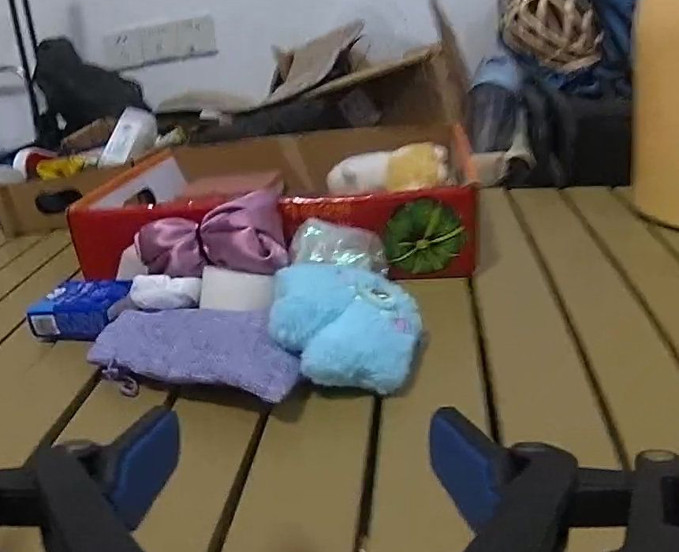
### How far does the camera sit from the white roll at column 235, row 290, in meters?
0.358

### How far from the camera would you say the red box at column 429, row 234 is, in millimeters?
401

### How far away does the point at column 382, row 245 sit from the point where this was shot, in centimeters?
38.5

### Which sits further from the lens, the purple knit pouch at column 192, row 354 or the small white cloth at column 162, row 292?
small white cloth

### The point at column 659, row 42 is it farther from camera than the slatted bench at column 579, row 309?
Yes

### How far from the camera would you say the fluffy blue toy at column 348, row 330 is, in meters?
0.299

